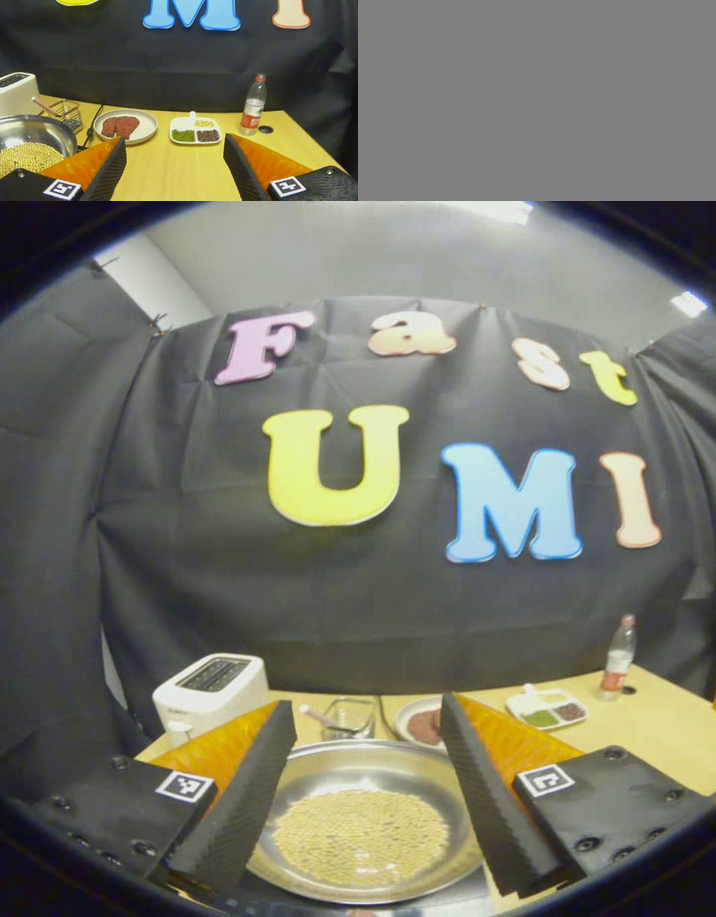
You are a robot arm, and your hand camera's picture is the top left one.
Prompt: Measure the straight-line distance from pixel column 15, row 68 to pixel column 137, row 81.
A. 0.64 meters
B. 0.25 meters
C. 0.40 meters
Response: A

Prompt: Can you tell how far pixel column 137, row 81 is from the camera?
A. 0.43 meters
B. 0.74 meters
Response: B

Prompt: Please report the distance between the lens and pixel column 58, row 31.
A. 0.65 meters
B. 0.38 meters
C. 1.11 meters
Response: A

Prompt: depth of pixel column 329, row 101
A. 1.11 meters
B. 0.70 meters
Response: B

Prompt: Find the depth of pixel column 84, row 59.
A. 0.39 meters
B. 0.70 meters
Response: B

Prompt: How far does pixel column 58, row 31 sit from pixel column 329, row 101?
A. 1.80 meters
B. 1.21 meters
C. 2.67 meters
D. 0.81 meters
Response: B

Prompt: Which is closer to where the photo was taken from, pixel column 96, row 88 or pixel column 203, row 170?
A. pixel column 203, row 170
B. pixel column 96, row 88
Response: A

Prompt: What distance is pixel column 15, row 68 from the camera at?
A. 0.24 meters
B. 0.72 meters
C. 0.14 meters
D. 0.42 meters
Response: B

